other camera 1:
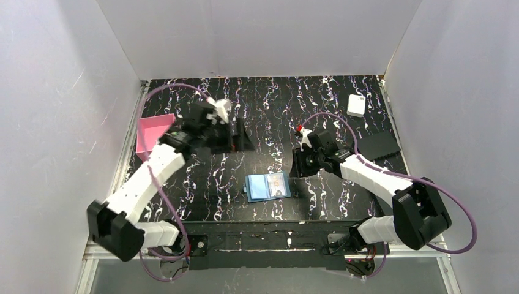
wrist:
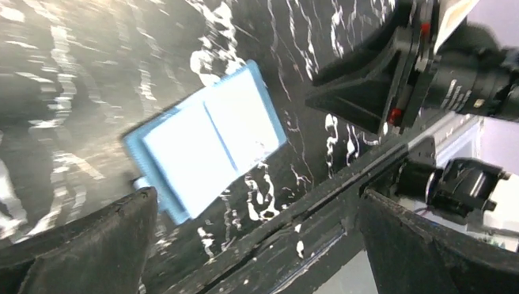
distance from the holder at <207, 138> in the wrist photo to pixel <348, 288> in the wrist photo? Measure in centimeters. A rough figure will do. 37
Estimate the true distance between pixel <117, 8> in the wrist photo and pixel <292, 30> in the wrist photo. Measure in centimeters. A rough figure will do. 19
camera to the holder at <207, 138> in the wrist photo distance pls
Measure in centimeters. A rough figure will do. 35
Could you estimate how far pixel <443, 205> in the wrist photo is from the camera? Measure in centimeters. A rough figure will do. 48
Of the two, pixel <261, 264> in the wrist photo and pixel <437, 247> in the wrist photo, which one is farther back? pixel <261, 264> in the wrist photo
